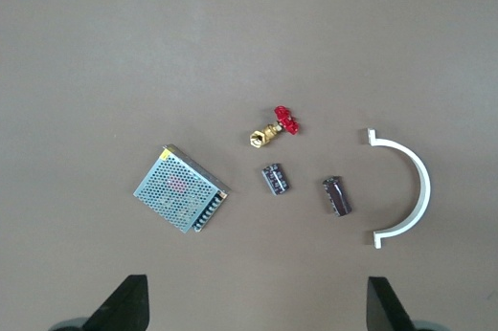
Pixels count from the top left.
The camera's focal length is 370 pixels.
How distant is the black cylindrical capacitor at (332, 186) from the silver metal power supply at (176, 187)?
Close to 25.5 cm.
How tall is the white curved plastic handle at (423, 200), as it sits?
It stands 2.6 cm high.
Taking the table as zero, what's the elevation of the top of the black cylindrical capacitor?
It reaches 2.5 cm.
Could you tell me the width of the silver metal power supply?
I'd estimate 12.8 cm.
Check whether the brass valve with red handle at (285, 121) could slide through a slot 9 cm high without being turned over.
yes
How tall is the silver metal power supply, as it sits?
It's 3.8 cm tall.
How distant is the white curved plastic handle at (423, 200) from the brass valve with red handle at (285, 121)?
It comes to 25.8 cm.
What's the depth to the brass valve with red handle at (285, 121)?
Maybe 57.2 cm.
